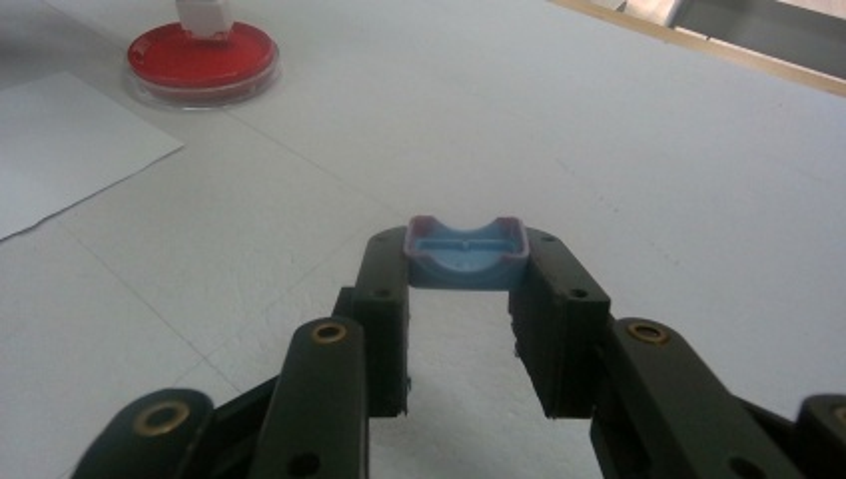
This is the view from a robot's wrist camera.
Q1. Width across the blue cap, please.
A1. Approximately 0.011 m.

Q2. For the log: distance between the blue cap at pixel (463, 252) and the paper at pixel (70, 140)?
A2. Approximately 0.214 m.

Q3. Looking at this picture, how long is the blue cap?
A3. Approximately 0.022 m.

